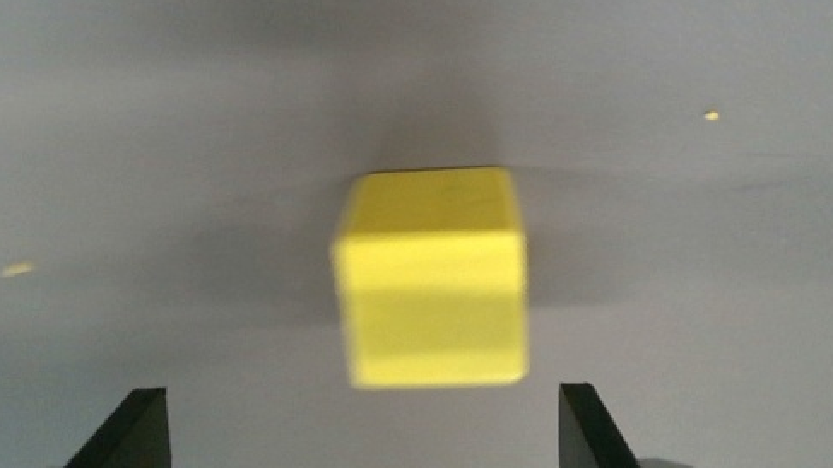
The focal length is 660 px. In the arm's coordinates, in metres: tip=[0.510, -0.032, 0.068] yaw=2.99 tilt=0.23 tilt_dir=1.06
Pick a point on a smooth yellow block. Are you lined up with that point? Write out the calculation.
Smooth yellow block: at (428, 251)
Spot straight below the gripper: (377, 329)
Gap right in the image ≈ 0.014 m
Gap up in the image ≈ 0.025 m
Image right, in the arm's axes = (cos(yaw), sin(yaw)) = (cos(2.99), sin(2.99)) = (-0.989, 0.151)
Image up, in the arm's axes = (-sin(yaw), cos(yaw)) = (-0.151, -0.989)
Move = gap right × image right + gap up × image up = 0.014 × (-0.989, 0.151) + 0.025 × (-0.151, -0.989) = (-0.018, -0.023) m
Goal = tip + move = (0.510, -0.032) + (-0.018, -0.023) = (0.492, -0.055) m
Distance to move = √((-0.018)² + (-0.023)²) = 0.029 m
Lined up (within 0.02 m)? 0.029 ≥ 0.02, so no
